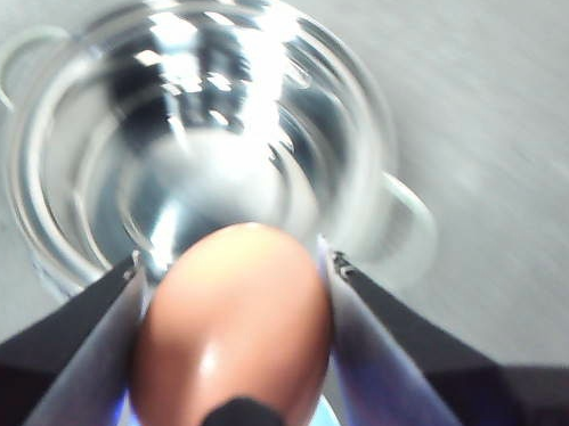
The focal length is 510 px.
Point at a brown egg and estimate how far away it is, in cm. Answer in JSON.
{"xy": [236, 325], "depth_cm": 9.7}
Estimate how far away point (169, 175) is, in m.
0.42
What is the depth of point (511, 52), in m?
0.51
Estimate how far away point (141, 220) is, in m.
0.40
